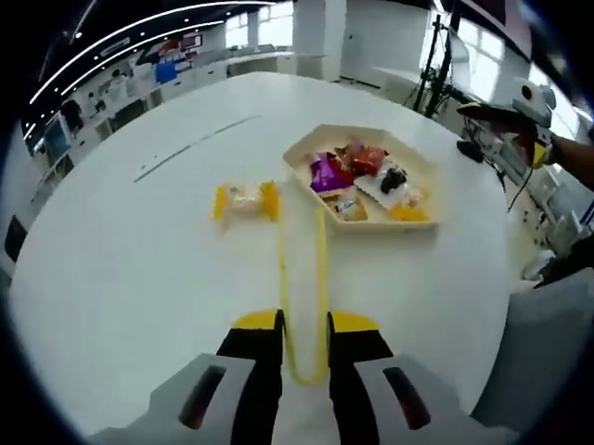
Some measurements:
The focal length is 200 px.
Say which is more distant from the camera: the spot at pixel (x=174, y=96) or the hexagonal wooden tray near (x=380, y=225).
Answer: spot at pixel (x=174, y=96)
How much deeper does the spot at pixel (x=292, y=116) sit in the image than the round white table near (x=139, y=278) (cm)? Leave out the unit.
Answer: 22.1
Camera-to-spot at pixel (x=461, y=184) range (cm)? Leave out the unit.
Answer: 27.1
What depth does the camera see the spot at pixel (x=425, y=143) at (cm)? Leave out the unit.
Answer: 35.0
